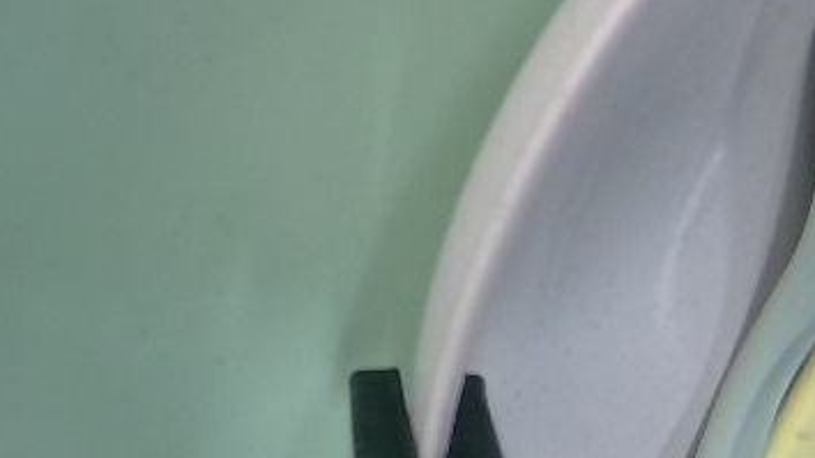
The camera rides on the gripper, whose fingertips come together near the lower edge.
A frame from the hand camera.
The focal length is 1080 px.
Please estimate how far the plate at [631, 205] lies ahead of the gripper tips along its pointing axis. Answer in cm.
2.9 centimeters
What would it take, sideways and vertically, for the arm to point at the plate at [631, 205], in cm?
3.7 centimeters right, 2.9 centimeters up
